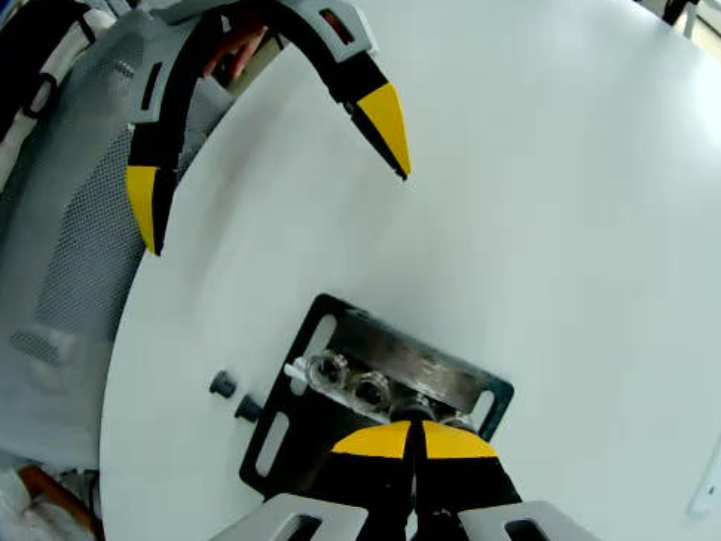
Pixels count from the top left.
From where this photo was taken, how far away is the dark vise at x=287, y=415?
around 19.1 centimetres
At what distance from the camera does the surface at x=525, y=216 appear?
around 19.8 centimetres
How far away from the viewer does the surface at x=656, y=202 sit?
around 17.9 centimetres
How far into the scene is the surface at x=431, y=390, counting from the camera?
around 14.3 centimetres
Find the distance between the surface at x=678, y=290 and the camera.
around 16.1 centimetres
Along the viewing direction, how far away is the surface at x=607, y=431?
around 15.3 centimetres
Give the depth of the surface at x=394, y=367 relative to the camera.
around 14.9 centimetres
